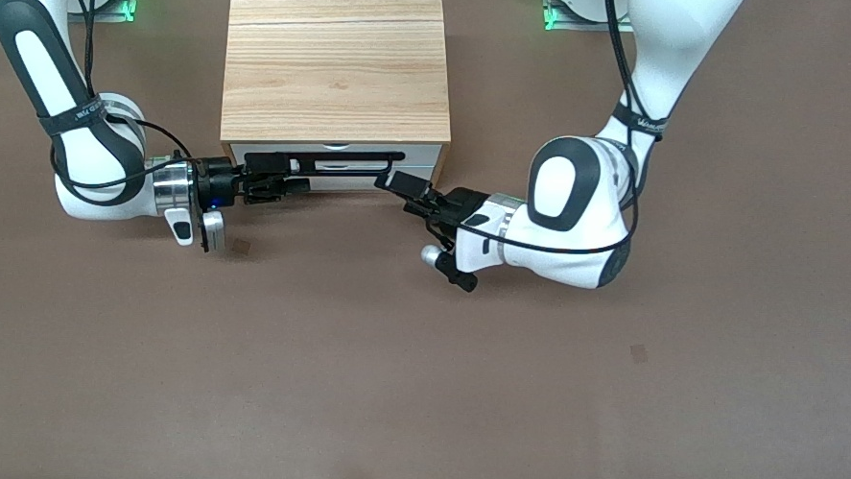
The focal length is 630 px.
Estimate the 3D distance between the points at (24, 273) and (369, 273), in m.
0.604
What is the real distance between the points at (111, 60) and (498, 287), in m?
0.857
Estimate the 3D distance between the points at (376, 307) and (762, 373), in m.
0.645
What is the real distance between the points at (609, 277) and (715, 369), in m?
0.472
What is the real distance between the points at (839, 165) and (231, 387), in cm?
117.5
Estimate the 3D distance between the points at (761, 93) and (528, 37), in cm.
45.4
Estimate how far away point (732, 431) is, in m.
1.007
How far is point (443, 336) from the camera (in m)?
1.057
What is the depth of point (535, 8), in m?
1.274
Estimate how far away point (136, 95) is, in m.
1.210
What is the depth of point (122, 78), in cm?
122.4
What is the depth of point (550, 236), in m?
0.747
